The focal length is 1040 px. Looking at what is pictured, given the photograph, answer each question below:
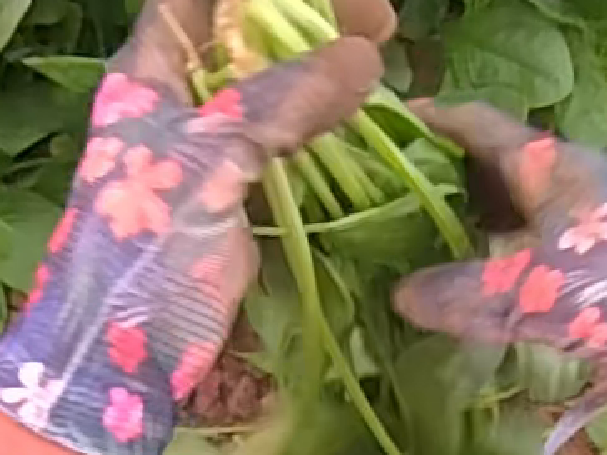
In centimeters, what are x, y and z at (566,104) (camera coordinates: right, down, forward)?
(20.2, -9.4, 80.1)

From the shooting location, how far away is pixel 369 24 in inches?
13.10

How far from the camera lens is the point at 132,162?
0.28 m

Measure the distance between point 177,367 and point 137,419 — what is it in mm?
18

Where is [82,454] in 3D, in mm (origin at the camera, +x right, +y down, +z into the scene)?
(-59, 61, 276)

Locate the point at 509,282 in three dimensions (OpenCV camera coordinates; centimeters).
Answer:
(6.6, 1.8, 32.8)

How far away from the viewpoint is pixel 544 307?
0.32 m

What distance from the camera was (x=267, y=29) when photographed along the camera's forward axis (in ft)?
0.97

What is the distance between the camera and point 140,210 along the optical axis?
10.57 inches

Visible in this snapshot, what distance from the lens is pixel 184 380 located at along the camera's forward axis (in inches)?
11.72

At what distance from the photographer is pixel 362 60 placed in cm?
28.3

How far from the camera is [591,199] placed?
326 mm

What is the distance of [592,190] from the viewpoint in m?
0.33

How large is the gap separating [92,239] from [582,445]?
613mm
